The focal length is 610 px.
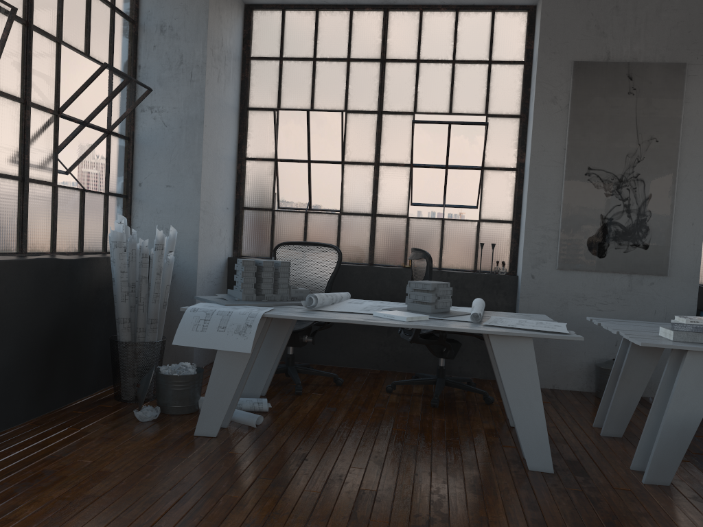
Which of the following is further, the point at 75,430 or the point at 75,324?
the point at 75,324

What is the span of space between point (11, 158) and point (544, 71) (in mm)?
3865

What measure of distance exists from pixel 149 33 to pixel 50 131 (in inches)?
54.3

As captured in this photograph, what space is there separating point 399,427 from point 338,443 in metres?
0.51

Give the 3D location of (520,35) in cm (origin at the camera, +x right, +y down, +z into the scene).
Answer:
(143, -208, 516)

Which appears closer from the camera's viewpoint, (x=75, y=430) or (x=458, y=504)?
(x=458, y=504)

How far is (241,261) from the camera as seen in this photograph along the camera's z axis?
3587mm

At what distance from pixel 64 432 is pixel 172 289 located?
5.78ft

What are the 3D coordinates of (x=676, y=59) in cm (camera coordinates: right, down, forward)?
(251, -171, 471)

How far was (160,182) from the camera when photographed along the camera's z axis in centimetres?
478

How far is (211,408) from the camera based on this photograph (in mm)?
3270

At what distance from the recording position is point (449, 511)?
2526 millimetres

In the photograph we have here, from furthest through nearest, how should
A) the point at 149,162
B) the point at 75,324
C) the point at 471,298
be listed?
the point at 471,298
the point at 149,162
the point at 75,324

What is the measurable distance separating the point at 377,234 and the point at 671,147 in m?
2.44

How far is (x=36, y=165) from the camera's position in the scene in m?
3.71

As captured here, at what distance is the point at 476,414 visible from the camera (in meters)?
4.06

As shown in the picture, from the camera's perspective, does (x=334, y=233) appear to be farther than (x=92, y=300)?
Yes

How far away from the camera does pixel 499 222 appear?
5.25 m

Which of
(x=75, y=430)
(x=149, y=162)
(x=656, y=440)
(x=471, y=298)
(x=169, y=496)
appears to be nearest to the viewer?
(x=169, y=496)

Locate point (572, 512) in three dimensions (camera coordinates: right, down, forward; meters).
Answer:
(0.94, 0.98, 2.58)

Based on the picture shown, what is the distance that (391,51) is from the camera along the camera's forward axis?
17.4ft

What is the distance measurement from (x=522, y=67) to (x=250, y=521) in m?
4.36

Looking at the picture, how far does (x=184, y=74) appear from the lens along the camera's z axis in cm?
471
